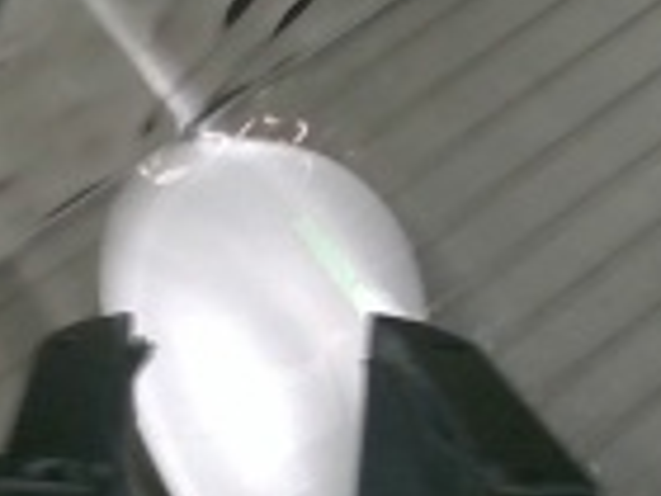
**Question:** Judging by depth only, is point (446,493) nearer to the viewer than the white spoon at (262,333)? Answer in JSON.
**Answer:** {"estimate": true}

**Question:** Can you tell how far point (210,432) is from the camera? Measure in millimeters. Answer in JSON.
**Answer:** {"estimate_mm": 156}

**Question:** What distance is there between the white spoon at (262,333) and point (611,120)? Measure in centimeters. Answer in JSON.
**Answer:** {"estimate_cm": 7.0}

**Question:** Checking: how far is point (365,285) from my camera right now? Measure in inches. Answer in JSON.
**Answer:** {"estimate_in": 6.6}

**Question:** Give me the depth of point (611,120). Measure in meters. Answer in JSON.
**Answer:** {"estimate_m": 0.185}

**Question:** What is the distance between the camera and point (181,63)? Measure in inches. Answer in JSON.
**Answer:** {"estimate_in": 6.3}

